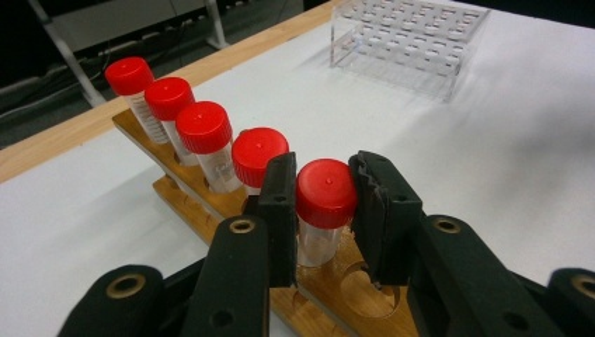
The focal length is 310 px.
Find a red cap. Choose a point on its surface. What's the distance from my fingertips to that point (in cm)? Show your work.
Where the fingertips would meet: pixel (323, 189), depth ≈ 11.4 cm
Red cap: pixel (327, 194), depth ≈ 8.2 cm
Forward = object depth − fingertip depth = 8.2 − 11.4 = -3.2 cm
Right of the fingertips ≈ -0.2 cm
Down from the fingertips ≈ -0.1 cm
Distance = √(forward² + right² + down²) = √((-3.2)² + (-0.2)² + (-0.1)²) = 3.2 cm
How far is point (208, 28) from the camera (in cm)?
201.6
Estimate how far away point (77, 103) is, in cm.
150.8
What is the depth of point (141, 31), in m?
1.92
